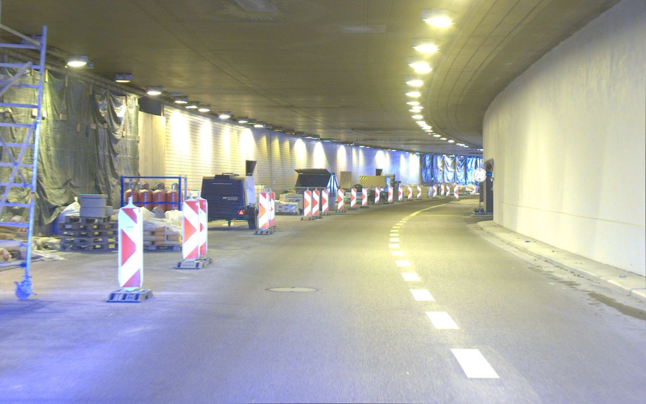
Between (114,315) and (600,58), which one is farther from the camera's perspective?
(600,58)

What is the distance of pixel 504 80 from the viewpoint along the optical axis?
32939 millimetres

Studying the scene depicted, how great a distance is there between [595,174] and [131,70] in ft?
46.3

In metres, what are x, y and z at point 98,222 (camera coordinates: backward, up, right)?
(-24.84, -0.53, -4.79)

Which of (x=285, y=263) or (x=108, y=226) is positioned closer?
(x=285, y=263)

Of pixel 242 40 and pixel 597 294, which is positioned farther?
pixel 242 40

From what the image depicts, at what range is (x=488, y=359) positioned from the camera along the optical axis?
399 inches

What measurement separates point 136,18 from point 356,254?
683cm

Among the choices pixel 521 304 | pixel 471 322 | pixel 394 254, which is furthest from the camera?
pixel 394 254

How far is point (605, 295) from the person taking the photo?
1588 cm

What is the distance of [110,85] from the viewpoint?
32.5m

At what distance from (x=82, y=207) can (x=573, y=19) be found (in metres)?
12.9

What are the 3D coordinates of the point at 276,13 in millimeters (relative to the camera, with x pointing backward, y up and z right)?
(-20068, 3186, -777)

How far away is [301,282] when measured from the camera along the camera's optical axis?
17380 mm

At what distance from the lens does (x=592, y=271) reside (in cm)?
1861

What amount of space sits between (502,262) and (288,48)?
7265 mm

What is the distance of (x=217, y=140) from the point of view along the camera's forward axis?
48.9m

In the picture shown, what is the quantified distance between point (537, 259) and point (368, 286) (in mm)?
6948

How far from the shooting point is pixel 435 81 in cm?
3162

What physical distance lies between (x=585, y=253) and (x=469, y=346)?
12.2m

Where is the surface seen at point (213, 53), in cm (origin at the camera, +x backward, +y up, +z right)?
(-2671, 333, -250)

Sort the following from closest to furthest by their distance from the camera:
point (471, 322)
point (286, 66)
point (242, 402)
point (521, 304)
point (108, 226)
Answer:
point (242, 402) < point (471, 322) < point (521, 304) < point (108, 226) < point (286, 66)

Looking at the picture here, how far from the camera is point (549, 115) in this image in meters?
27.5
